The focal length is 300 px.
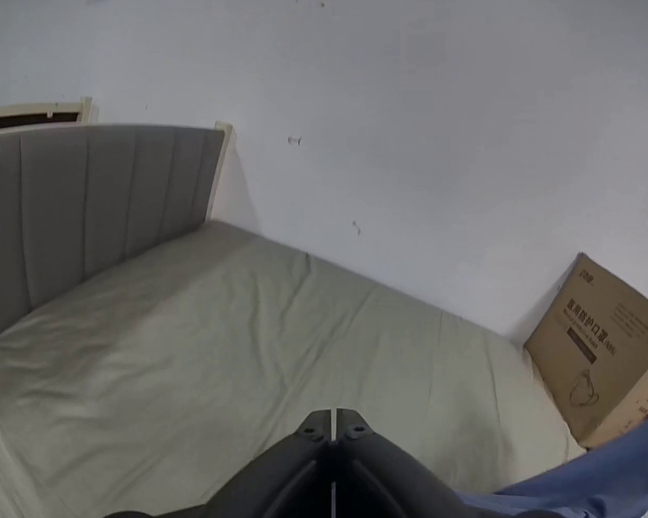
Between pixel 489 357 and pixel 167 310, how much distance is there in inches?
39.51

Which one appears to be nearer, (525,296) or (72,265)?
(72,265)

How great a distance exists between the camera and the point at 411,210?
3.523 feet

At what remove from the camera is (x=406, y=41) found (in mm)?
873

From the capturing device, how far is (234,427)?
41.3 cm

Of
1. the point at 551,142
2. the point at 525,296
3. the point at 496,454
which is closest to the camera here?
the point at 496,454

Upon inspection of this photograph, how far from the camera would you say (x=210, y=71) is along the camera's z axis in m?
1.01

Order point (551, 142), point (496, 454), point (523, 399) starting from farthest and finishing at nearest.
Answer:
point (551, 142) → point (523, 399) → point (496, 454)

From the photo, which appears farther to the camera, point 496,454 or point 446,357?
point 446,357

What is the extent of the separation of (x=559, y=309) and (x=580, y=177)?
1.826 ft

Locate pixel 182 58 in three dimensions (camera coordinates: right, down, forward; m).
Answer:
(-0.586, -0.849, 1.000)

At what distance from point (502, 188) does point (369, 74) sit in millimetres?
632

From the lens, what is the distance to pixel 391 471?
6.4 centimetres

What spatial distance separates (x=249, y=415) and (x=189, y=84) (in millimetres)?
1220

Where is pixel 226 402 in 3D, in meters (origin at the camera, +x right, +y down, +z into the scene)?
(-0.166, 0.237, 0.451)

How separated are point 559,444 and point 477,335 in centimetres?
52.6

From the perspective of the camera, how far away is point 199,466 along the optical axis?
329 mm

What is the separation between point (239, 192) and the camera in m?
1.16

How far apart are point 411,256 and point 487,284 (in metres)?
0.34

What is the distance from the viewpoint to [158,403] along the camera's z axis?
396mm

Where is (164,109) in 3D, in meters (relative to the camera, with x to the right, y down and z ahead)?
(-0.677, -0.651, 1.084)

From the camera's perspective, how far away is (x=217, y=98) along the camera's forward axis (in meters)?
1.04

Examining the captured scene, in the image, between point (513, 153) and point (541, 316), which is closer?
point (513, 153)
